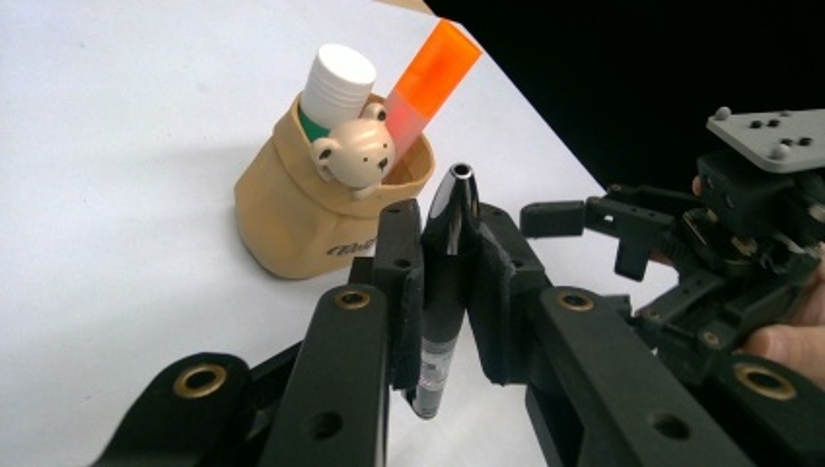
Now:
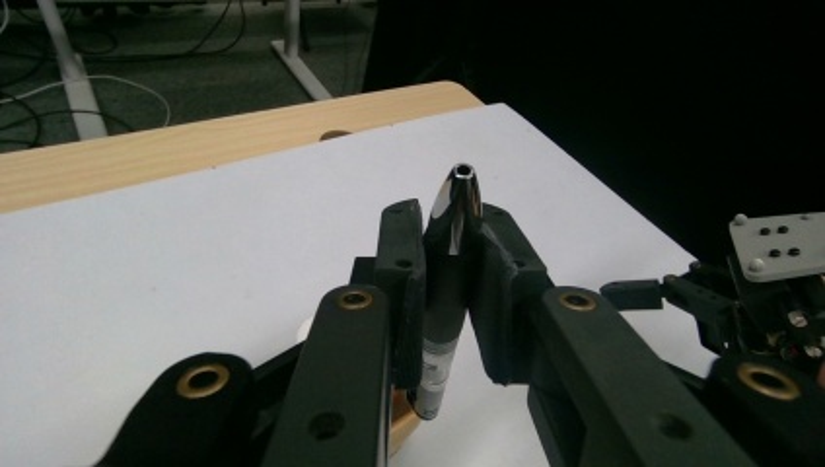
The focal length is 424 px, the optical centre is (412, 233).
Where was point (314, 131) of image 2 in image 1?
out of view
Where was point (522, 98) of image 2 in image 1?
hidden
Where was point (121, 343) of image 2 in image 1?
[34, 83]
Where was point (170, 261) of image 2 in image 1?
[103, 26]
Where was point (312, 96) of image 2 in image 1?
out of view
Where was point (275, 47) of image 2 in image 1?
out of view
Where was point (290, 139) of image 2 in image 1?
out of view
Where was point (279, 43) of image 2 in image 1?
out of view
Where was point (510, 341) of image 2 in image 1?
on the gripper
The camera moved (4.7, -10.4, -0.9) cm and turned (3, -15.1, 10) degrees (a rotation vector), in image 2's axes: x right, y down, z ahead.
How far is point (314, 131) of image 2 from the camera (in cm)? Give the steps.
Match in image 1: out of view, so can't triangulate
Depth by eye ≈ 48.7 cm
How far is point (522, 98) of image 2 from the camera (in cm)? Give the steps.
Match in image 1: hidden, so can't triangulate
Depth by eye ≈ 121.1 cm
